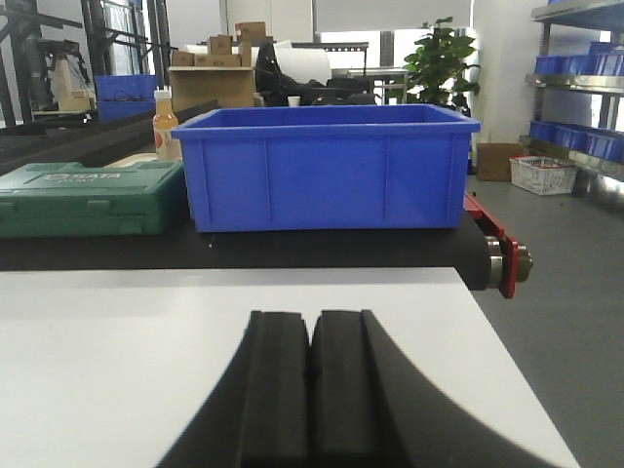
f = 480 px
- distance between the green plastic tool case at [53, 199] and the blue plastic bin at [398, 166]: 556 mm
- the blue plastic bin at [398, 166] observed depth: 758 mm
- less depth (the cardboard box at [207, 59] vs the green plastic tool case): the green plastic tool case
